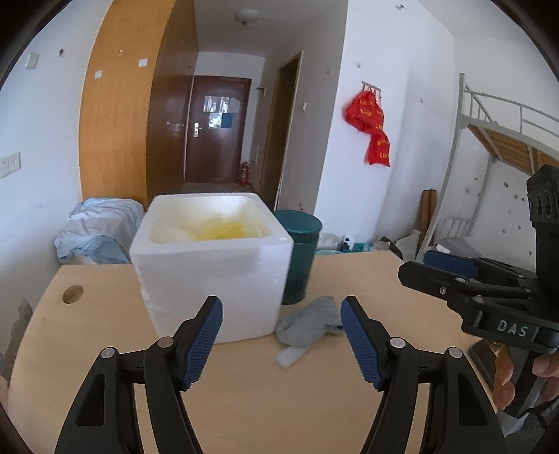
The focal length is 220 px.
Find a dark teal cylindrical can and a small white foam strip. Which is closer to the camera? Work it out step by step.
Dark teal cylindrical can: pixel (300, 255), depth ≈ 33.1 cm
Small white foam strip: pixel (292, 356), depth ≈ 27.3 cm
Depths: 27.3 < 33.1
Closer to the camera: small white foam strip
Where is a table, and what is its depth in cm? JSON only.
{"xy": [245, 402], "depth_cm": 20.8}
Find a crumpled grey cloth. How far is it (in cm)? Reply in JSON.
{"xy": [309, 321], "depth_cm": 30.8}
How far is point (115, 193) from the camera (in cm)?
120.8
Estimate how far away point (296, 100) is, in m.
1.865
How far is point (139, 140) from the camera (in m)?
1.105
